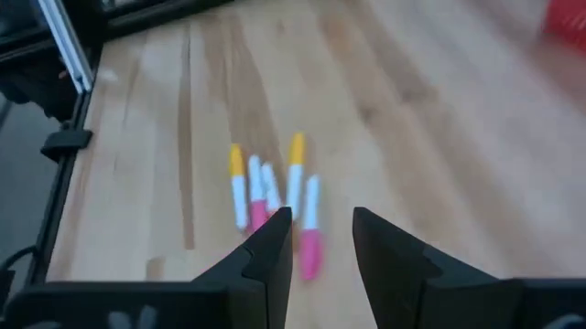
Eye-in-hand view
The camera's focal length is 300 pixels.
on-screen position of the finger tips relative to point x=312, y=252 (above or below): above
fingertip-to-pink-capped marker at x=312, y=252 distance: 127 mm
